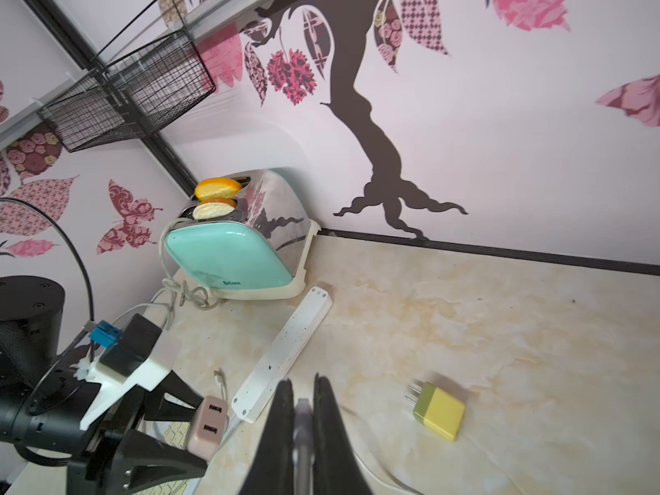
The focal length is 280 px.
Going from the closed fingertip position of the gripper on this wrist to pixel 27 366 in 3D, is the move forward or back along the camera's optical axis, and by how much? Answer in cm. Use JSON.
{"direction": "forward", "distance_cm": 10.3}

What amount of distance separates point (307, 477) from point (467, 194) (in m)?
0.459

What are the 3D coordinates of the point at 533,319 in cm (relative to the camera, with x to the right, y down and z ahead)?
(26.1, 8.7, 39.8)

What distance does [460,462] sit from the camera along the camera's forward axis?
331mm

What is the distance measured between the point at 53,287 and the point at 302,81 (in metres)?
0.398

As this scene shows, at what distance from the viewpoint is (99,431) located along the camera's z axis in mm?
210

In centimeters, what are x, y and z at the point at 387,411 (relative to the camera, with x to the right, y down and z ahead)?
(7.3, 19.9, 38.1)

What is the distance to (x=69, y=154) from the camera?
0.549 m

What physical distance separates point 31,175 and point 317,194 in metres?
0.600

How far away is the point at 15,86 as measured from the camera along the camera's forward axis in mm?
464

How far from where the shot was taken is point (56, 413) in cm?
21.1

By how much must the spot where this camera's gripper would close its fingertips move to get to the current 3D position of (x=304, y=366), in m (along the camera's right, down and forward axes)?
(-0.033, 0.132, 0.359)

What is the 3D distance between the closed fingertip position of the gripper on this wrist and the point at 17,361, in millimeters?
258

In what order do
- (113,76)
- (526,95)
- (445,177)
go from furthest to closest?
1. (113,76)
2. (445,177)
3. (526,95)

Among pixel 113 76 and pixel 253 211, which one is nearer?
pixel 253 211

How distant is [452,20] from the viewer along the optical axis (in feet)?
0.997

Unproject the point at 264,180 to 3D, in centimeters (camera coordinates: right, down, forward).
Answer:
(-12.5, -11.6, 50.1)

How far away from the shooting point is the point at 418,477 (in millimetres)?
334

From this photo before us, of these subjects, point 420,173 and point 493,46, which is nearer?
point 493,46

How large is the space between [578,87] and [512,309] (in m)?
0.252

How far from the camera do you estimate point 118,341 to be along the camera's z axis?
0.188 m

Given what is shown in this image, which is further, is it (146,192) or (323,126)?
(146,192)

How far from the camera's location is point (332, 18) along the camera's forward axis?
1.121 ft

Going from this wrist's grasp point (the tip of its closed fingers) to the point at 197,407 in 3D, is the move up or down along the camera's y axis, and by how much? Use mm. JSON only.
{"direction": "down", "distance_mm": 107}

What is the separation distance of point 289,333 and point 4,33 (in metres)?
0.749

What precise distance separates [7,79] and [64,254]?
338mm

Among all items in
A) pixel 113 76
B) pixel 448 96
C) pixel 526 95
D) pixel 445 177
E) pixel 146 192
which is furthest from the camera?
pixel 146 192
